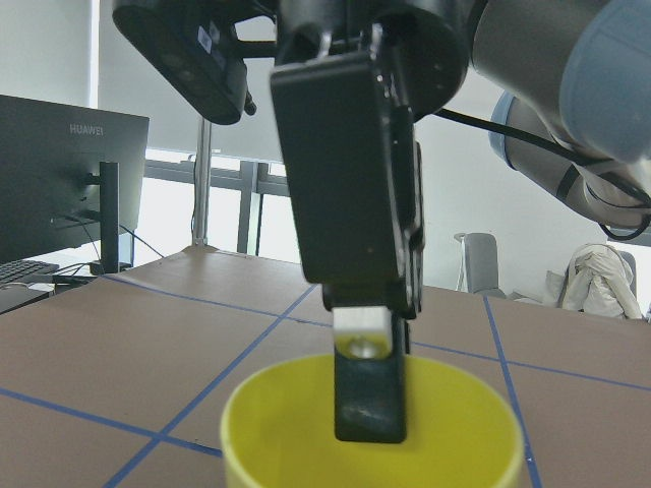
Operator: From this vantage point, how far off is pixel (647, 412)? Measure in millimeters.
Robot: 689 mm
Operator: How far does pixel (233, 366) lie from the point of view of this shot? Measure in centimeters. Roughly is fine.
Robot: 68 cm
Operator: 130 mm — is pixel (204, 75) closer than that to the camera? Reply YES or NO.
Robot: NO
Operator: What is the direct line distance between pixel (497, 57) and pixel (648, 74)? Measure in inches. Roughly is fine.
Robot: 3 in
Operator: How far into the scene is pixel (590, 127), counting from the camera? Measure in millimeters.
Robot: 247 mm
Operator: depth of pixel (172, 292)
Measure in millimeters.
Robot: 944 mm
